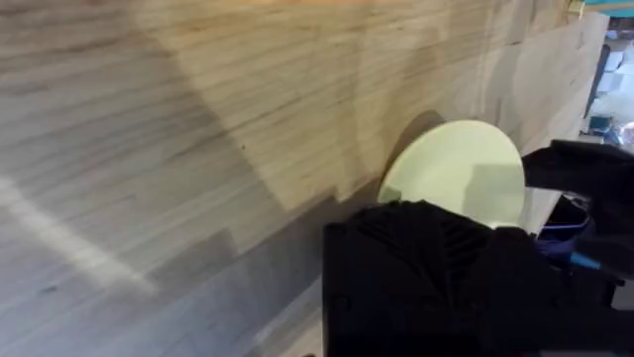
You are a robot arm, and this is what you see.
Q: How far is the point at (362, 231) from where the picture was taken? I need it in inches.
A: Looks like 6.4 in.
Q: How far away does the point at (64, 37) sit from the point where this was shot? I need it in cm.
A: I'd estimate 7.9 cm.
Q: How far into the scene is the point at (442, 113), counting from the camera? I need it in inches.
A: Approximately 9.5 in.
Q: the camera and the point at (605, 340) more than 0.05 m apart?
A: Yes.
